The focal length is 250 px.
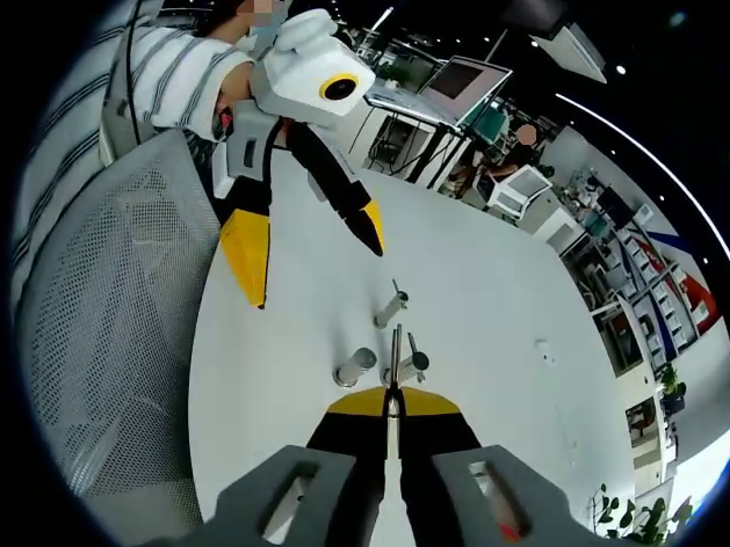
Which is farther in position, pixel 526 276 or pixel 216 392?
pixel 526 276

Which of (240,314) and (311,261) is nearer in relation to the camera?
(240,314)

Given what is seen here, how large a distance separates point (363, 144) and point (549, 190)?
2.65 meters

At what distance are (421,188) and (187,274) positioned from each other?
564 millimetres

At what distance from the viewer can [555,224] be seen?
2.56 meters

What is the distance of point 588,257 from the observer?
10.443 ft

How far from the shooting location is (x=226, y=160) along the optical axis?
11.2 centimetres

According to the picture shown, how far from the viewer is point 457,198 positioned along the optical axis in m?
2.26

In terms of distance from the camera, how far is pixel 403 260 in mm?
394

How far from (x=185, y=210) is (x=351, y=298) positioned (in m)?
0.24

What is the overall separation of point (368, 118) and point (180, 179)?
171.7cm

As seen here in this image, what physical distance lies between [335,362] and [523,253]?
67.8 cm

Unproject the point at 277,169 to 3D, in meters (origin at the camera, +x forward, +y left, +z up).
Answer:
(0.427, 0.171, 0.201)

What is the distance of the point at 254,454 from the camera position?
158 mm

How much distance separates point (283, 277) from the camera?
0.953 feet

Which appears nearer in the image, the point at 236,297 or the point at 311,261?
the point at 236,297

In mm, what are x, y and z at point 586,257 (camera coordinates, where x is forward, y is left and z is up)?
(3220, -4139, 341)

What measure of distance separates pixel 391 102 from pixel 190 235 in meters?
0.52

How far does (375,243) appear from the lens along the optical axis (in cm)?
22.0

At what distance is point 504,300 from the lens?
0.44 m

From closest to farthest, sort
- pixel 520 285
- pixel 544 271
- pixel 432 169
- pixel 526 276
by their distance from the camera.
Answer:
pixel 520 285 → pixel 526 276 → pixel 544 271 → pixel 432 169

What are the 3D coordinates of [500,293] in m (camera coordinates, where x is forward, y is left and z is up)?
(0.450, -0.277, -0.040)

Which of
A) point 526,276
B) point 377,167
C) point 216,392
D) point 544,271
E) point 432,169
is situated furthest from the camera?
point 377,167
